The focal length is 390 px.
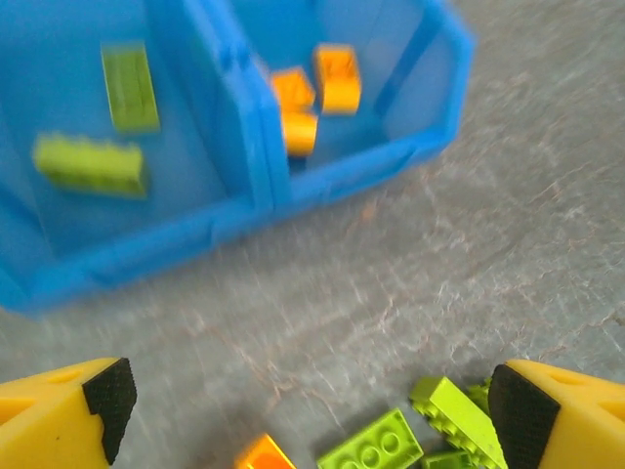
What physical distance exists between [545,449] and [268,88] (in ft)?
0.61

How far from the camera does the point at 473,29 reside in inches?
16.59

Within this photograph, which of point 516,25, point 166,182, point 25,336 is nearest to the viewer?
point 25,336

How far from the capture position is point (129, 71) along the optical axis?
28.8cm

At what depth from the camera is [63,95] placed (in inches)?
11.61

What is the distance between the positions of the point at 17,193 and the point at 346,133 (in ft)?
0.80

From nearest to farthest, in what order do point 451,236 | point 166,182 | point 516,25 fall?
1. point 166,182
2. point 451,236
3. point 516,25

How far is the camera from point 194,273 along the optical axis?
0.892ft

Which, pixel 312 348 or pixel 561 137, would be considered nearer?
pixel 312 348

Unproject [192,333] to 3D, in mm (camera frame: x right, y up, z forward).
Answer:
(-77, -66, 258)

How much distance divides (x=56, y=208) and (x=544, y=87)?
1.565 feet

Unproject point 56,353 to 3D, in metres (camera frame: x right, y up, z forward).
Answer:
(-0.157, -0.074, 0.238)

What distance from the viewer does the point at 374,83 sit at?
33.3cm

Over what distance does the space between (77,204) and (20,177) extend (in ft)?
0.13

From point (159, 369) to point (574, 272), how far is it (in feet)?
1.14

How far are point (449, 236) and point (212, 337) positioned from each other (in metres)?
0.21

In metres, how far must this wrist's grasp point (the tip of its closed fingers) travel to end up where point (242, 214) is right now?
0.15

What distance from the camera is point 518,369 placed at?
0.08 m

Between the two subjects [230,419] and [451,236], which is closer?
[230,419]

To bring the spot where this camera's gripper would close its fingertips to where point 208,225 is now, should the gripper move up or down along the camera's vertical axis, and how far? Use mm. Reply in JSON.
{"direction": "up", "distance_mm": 41}

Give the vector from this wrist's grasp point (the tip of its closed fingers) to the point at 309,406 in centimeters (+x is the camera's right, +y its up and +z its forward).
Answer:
(0.0, -8.0, 16.3)

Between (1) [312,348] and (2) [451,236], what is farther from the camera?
(2) [451,236]

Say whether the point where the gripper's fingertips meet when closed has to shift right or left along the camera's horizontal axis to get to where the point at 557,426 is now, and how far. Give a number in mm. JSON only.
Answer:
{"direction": "right", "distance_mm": 45}

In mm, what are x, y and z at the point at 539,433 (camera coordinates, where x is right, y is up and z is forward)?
(46, -39, 75)

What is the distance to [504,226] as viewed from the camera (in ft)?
1.11

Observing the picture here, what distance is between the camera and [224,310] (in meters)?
0.27

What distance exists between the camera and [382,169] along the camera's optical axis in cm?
28.2
